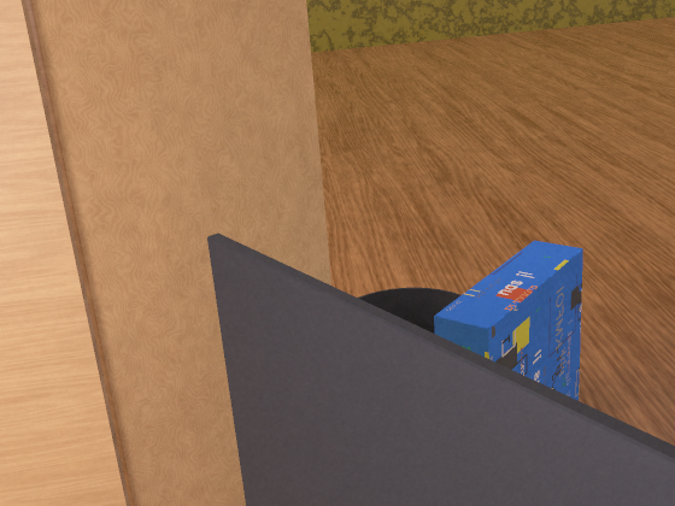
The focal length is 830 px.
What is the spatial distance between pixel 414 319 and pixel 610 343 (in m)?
0.29

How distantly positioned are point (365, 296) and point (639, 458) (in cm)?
87.7

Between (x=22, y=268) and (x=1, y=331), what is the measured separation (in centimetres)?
4.8

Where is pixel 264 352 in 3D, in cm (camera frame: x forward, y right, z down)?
(46.1, -4.0, 5.5)

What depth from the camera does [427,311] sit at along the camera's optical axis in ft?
3.80

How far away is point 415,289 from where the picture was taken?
1.15 m

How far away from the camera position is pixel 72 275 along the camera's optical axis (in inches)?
21.20

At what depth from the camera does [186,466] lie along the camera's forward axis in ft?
2.12

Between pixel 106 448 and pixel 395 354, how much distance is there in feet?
1.02

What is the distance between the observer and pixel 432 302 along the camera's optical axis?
1.15 meters

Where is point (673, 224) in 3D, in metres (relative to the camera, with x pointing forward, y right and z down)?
(1.606, 0.642, -0.054)

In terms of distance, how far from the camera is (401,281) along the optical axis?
1459 mm

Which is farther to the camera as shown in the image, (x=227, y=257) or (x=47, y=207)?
(x=47, y=207)

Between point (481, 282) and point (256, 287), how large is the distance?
0.35 metres

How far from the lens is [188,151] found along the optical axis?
1.923 feet

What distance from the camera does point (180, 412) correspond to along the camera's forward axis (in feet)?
2.07

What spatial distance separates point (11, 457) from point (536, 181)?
5.049 ft

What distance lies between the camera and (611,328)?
1242 mm

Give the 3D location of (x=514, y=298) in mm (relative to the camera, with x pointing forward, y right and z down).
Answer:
(715, 151, 39)
